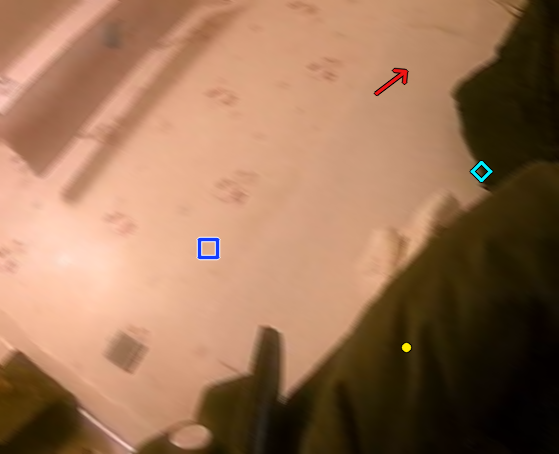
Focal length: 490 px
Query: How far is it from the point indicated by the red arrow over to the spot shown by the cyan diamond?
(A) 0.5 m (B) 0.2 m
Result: A
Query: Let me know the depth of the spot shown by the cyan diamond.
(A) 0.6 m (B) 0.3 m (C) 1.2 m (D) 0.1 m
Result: C
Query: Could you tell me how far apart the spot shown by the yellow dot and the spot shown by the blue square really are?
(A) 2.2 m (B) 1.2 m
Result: B
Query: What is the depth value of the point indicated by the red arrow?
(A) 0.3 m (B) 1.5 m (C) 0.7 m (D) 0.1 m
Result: B
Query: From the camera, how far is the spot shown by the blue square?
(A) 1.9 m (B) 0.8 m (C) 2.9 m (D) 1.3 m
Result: D
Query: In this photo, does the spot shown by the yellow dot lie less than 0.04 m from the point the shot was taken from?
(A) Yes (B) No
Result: B
